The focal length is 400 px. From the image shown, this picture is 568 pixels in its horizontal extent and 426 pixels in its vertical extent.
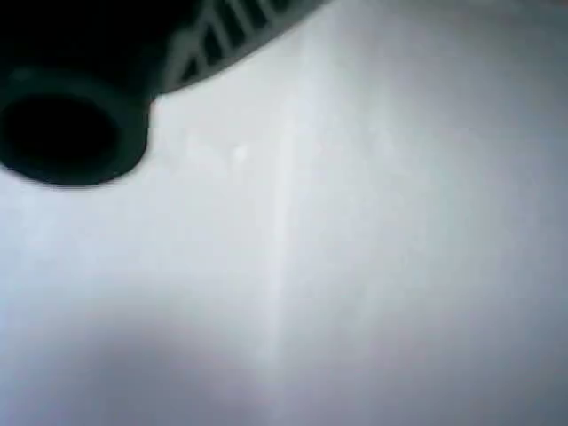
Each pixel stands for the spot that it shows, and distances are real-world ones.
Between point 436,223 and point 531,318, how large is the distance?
0.272 ft

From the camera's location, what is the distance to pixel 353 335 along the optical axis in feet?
0.73

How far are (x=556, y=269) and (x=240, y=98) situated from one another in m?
0.18

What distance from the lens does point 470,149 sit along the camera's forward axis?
7.39 inches

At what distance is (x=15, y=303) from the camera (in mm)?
215

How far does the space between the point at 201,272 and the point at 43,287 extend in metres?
0.08

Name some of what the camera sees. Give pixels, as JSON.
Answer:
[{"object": "black sleeve", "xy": [67, 133]}]

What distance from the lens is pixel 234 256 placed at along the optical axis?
8.10 inches

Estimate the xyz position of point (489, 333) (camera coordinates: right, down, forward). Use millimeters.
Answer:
(117, 70, 225)

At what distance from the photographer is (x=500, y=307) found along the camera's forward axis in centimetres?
21.9

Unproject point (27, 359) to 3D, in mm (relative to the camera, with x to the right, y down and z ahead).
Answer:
(-142, 87, 228)

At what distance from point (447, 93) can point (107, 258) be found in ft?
0.59

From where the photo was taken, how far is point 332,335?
0.22 meters

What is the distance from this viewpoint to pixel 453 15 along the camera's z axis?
6.60 inches

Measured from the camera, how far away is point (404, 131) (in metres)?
0.18
